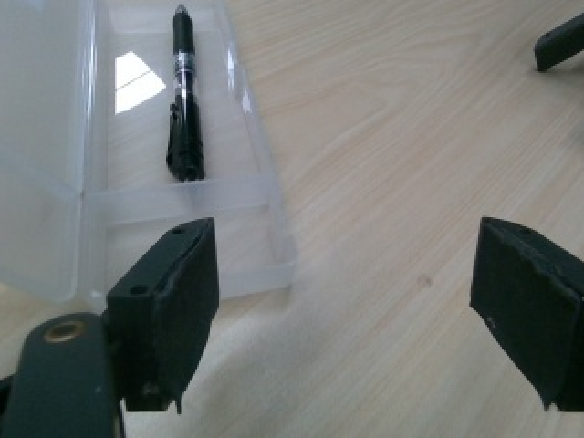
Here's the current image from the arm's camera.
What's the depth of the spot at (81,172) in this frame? 17.7 cm.
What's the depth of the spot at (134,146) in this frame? 19.0 cm.
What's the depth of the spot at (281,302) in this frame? 15.3 cm.
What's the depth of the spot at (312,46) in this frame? 25.4 cm.
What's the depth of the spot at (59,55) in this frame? 20.5 cm.
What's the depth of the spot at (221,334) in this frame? 14.3 cm.
